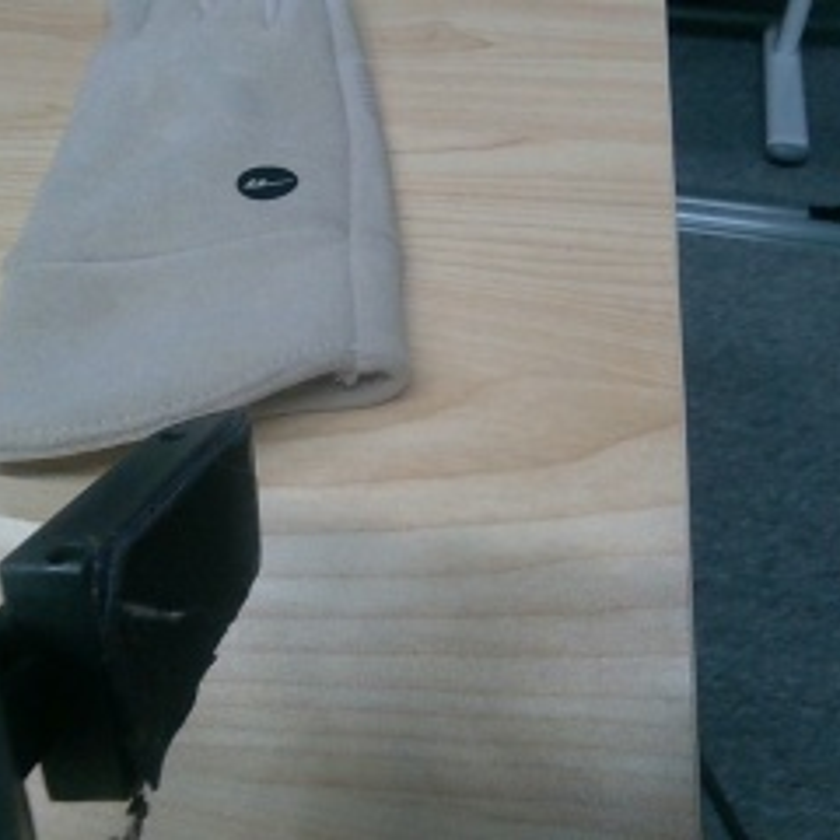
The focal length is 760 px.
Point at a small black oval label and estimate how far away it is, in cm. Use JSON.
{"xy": [264, 183], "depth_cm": 18.5}
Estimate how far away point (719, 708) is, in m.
0.749
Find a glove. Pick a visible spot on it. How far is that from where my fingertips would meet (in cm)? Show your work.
Where the fingertips would meet: pixel (537, 477), depth ≈ 11.2 cm
Glove: pixel (204, 288), depth ≈ 16.3 cm
Ahead = object depth − fingertip depth = 16.3 − 11.2 = 5.1 cm
Right of the fingertips ≈ -6.7 cm
Down from the fingertips ≈ -3.7 cm
Total distance = √(ahead² + right² + down²) = √(5.1² + (-6.7)² + (-3.7)²) = 9.2 cm
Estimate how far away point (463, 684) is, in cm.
12.1
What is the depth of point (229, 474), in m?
0.088
